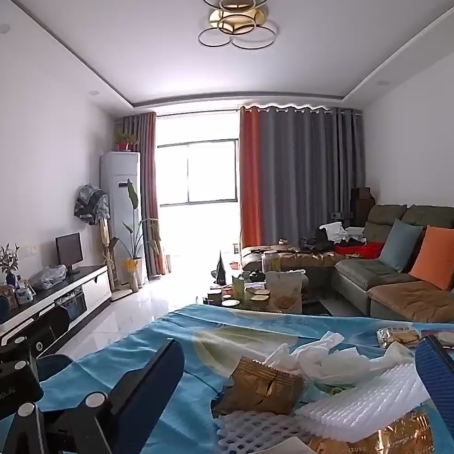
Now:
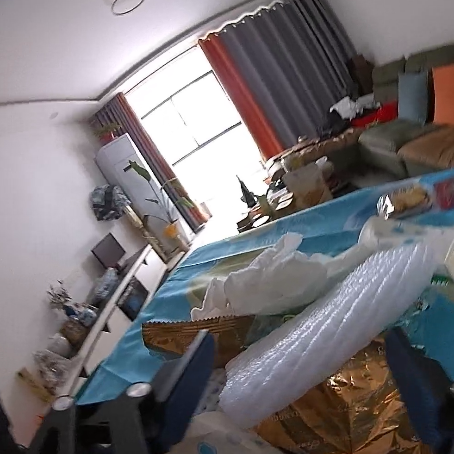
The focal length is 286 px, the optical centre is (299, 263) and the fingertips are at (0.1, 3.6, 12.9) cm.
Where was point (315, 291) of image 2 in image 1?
[358, 377]
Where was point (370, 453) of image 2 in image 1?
out of view
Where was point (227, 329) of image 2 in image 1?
[289, 384]
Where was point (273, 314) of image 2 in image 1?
[326, 384]
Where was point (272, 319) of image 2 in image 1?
[323, 386]
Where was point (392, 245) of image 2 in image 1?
[411, 362]
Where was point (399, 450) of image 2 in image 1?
out of view
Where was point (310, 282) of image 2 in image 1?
[357, 371]
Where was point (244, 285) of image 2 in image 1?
[313, 358]
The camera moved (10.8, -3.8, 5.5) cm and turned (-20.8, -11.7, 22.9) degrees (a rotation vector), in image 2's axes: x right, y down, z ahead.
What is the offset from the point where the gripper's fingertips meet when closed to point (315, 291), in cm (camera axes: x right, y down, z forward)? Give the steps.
In image 1: (358, 377)
Lens distortion: large, but it mostly cancels out here
Without the rotation = (358, 377) rotated by (20.8, 11.7, -22.9) degrees = (437, 231)
Shift in x = 437 - 315 = 122 px
Pixels from centre = 437 - 299 = 138 px
Depth = (focal length * move right - pixels from centre * move ahead) / shift = (286 * 10.8 - 138 * 5.5) / 122 = (3088.8 - 759) / 122 = 2329.8 / 122 = 19.1 cm
Right of the camera = (x - centre x) * depth / focal length = (315 - 299) * 19.1 / 286 = 1.1 cm
Down from the camera = (y - centre y) * depth / focal length = (291 - 263) * 19.1 / 286 = 1.9 cm
Offset = (right, down, depth) - fingertips = (1.1, 1.9, 19.1) - (0.1, 3.6, 12.9) = (1.0, -1.7, 6.2) cm
Is that point where the fingertips would close? no
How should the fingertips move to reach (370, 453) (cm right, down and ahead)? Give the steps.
In image 1: out of view, so can't triangulate
Estimated depth ≈ 11.2 cm
Right of the camera ≈ 3.5 cm
Down from the camera ≈ 9.2 cm
Offset = (right, down, depth) - fingertips = (3.5, 9.2, 11.2) - (0.1, 3.6, 12.9) = (3.4, 5.6, -1.7) cm
Is that point where the fingertips would close? no
